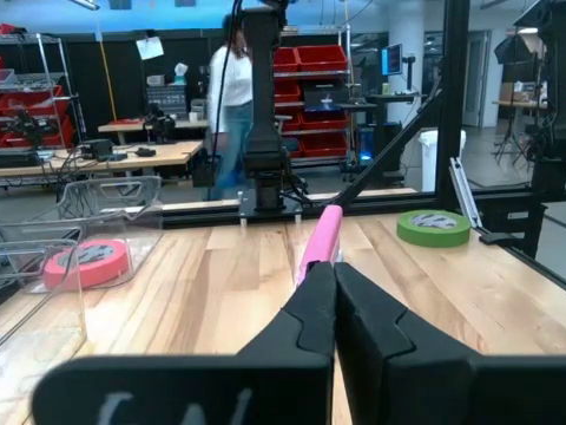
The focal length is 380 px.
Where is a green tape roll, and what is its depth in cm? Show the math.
Position in the image: (434, 229)
Edge pixels: (397, 229), (469, 229)
Size in pixels = 469 - 397 = 72 px
Physical size ≈ 11.5 cm
Distance from the camera = focal length · physical size / size in pixels = 380 · 11.5 / 72 = 60.7 cm
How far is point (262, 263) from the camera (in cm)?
58.6
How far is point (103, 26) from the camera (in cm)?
461.8
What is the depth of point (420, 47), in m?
4.552
